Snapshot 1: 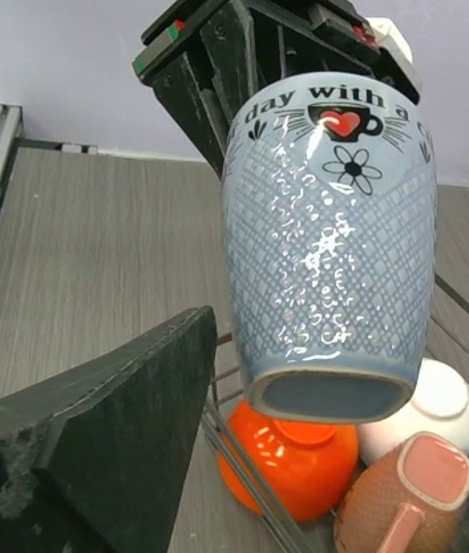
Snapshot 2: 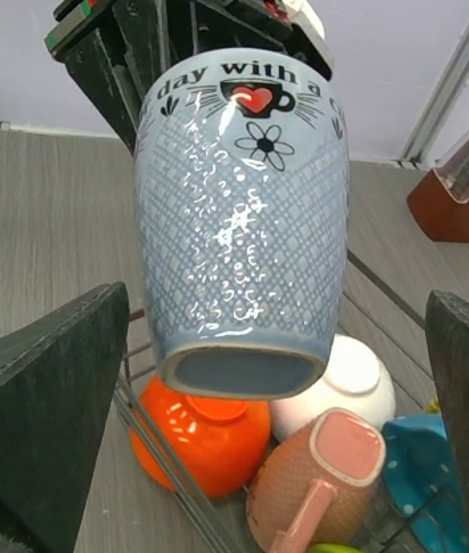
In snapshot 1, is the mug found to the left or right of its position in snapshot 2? right
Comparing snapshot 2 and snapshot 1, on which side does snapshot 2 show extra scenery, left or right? right
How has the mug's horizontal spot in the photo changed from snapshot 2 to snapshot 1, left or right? right
